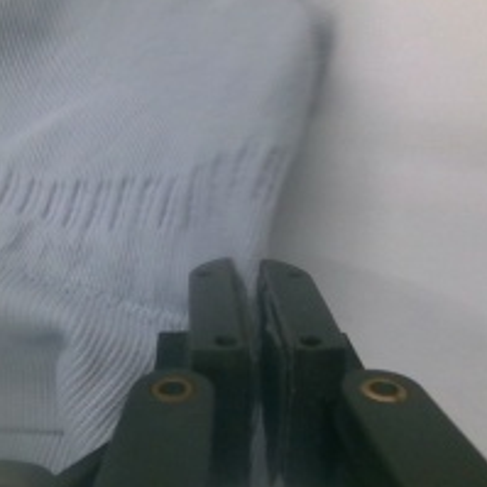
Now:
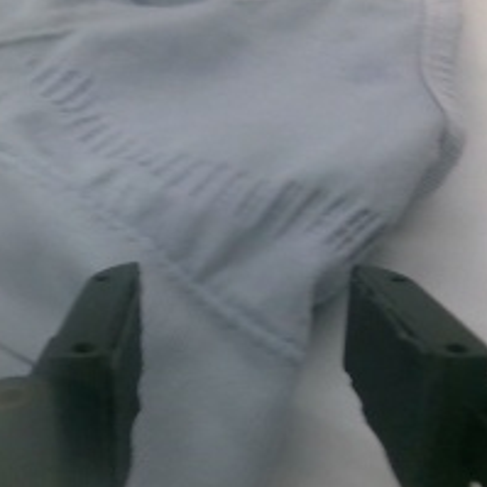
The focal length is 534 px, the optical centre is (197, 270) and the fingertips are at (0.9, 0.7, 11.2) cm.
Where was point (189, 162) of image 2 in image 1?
[91, 190]
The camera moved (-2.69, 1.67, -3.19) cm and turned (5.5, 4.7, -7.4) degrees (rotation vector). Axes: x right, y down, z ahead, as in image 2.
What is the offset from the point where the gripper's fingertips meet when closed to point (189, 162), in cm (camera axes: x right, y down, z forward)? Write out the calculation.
Match in image 1: (91, 190)
Lens distortion: small
With the camera's turn undone = (91, 190) rotated by (-5.5, -4.7, 7.4) degrees = (54, 225)
Parallax in x = 54 − 189 = -135 px
Pixels from centre = 54 − 197 = -143 px
Depth = (focal length × move right − pixels from centre × move ahead) ÷ parallax = (534 × (-2.69) − (-143) × (-3.19)) ÷ (-135) = (-1436.46 − 456.17) ÷ (-135) = -1892.63 ÷ (-135) = 14.0 cm
Right of the camera = (x − centre x) × depth ÷ focal length = (189 − 197) × 14.0 ÷ 534 = -0.2 cm
Down from the camera = (y − centre y) × depth ÷ focal length = (162 − 270) × 14.0 ÷ 534 = -2.8 cm
From the fingertips = (right, down, depth) − fingertips = (-0.2, -2.8, 14.0) − (0.9, 0.7, 11.2) = (-1.1, -3.5, 2.8) cm
Is that point where the fingertips would close? no
